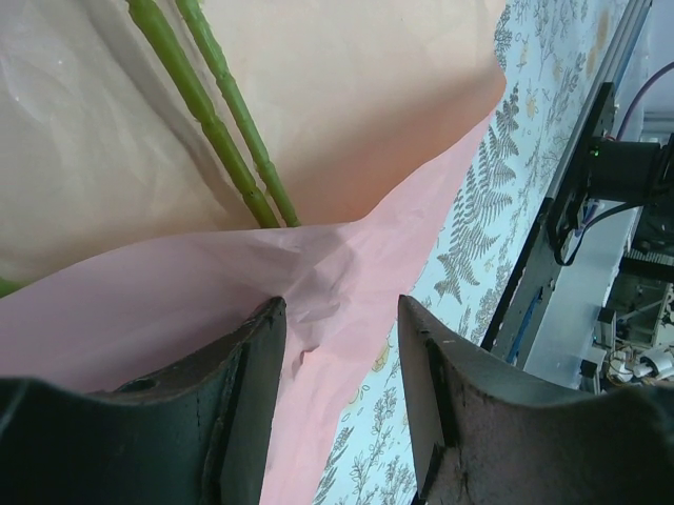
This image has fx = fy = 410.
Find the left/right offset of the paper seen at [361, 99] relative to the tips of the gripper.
0.4 inches right
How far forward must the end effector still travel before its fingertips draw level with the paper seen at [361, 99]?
3.0 inches
